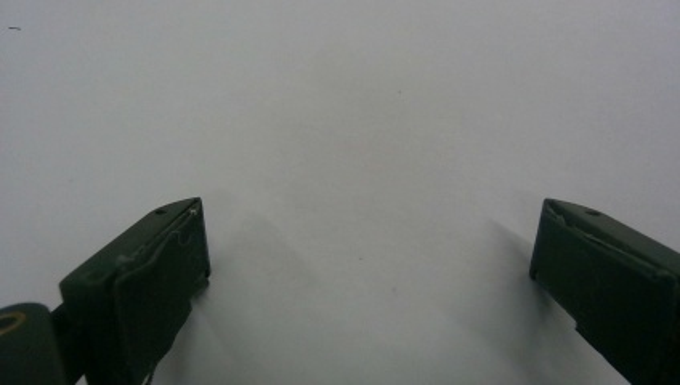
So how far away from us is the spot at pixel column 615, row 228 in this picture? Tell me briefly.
About 6.7 cm from the camera.

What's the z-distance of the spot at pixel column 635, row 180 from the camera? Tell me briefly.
11.4 cm.

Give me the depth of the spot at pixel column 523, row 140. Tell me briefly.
Roughly 12.0 cm from the viewpoint.

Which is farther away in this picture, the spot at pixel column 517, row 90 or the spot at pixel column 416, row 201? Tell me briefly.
The spot at pixel column 517, row 90.

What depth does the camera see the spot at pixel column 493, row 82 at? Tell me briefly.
Depth: 13.2 cm.

